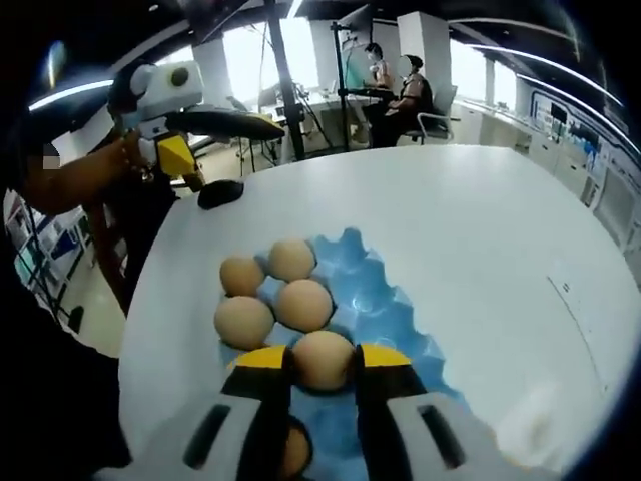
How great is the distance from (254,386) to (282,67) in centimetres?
67.8

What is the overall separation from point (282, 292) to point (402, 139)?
214.8 cm

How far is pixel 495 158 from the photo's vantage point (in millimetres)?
437

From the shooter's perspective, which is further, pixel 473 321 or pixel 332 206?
pixel 332 206

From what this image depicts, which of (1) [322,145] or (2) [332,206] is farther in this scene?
(1) [322,145]

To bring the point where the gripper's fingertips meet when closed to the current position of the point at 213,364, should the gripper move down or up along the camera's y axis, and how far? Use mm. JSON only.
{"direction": "down", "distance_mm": 52}

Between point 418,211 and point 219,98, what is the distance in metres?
4.29

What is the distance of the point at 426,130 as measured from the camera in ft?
4.96

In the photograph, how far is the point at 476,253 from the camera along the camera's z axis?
21.1cm

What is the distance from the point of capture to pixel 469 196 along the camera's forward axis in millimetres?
296

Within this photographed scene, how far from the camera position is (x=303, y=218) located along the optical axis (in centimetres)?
29.1

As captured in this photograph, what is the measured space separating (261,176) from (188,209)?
173 mm

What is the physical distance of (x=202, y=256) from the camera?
10.24 inches

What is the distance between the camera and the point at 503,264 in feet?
0.63

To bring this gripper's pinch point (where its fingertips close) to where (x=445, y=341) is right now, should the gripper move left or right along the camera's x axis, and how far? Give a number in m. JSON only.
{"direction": "right", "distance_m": 0.094}

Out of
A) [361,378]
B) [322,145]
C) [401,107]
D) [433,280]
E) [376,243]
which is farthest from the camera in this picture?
[322,145]

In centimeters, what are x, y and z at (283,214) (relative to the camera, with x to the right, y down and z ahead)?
(-5.9, -4.7, 30.4)

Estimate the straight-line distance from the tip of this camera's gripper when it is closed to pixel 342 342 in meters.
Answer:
0.02

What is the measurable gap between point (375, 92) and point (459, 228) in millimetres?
1773

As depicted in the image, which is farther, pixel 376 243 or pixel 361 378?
pixel 376 243

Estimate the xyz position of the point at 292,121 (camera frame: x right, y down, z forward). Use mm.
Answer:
(-93, -378, 553)

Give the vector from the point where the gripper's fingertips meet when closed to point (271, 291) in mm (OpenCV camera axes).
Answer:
(-53, -20, 35)

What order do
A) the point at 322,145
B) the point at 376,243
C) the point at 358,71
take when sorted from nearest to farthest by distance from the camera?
1. the point at 376,243
2. the point at 358,71
3. the point at 322,145

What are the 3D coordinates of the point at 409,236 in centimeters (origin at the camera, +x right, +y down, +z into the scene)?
(10.4, -1.2, 24.3)

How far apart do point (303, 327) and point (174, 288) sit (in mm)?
203

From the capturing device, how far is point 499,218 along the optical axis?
9.84 inches

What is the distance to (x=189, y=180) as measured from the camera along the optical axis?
2.429 ft
